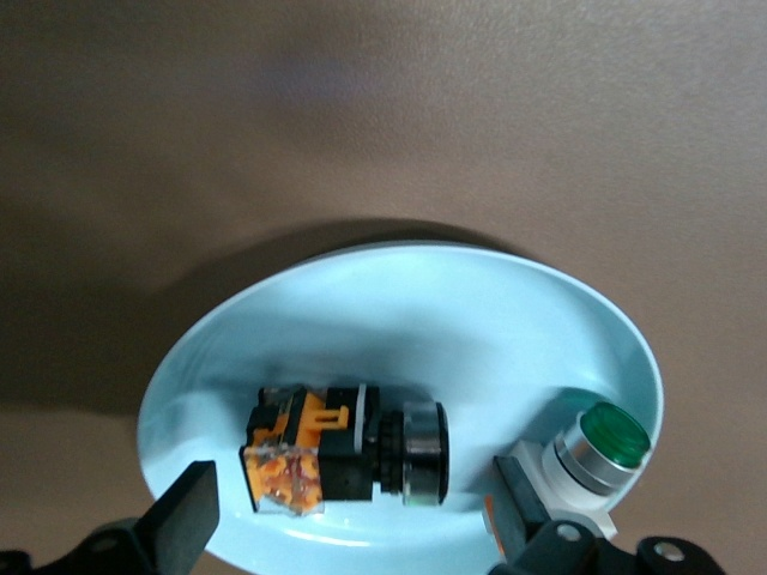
how far to the light blue plate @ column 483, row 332 from the fingertips
Answer in centimeters. Approx. 6.5 cm
